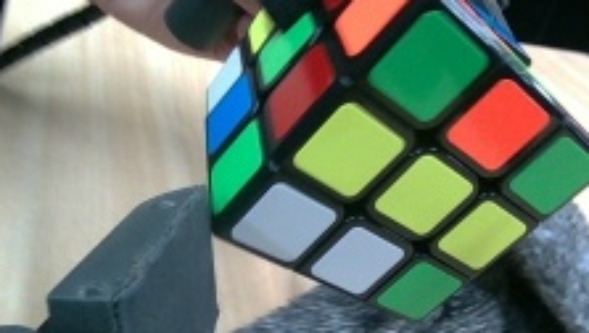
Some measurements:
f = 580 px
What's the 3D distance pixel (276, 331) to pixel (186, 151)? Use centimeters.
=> 13.9 cm.
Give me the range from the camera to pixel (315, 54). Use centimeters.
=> 10.9 cm.
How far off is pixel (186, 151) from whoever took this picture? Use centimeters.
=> 30.8 cm.
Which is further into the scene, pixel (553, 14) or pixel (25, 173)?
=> Pixel (553, 14).
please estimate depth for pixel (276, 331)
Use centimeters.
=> 19.3 cm.
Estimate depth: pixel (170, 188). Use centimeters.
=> 28.0 cm.
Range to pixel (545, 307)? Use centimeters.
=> 19.6 cm.
